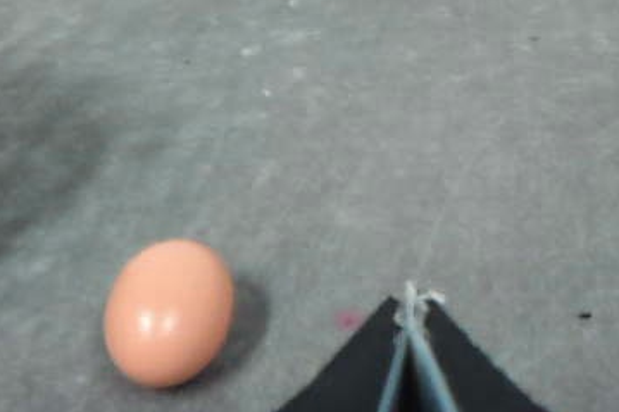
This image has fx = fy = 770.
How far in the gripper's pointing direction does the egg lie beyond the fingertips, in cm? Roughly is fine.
12 centimeters.
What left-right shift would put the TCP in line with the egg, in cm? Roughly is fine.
8 centimeters to the left, approximately.
